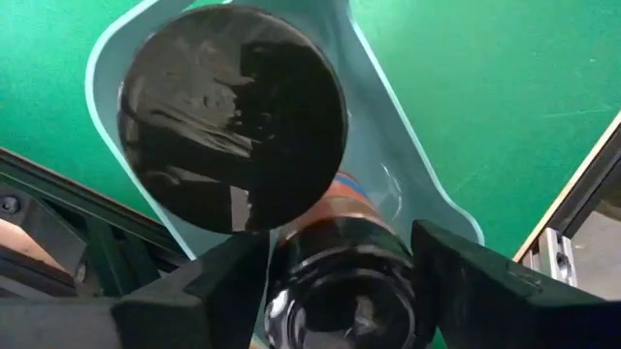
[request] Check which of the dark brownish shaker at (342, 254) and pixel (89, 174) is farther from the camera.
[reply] Pixel (89, 174) is the more distant one.
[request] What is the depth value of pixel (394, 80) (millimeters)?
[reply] The camera is 172 millimeters from pixel (394, 80).
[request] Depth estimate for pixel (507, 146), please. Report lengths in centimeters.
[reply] Around 18.3 centimeters.
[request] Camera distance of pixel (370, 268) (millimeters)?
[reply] Roughly 77 millimeters.
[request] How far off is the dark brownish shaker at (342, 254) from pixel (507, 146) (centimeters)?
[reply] Close to 15.6 centimeters.
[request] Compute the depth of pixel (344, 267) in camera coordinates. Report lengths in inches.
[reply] 3.0 inches, roughly.
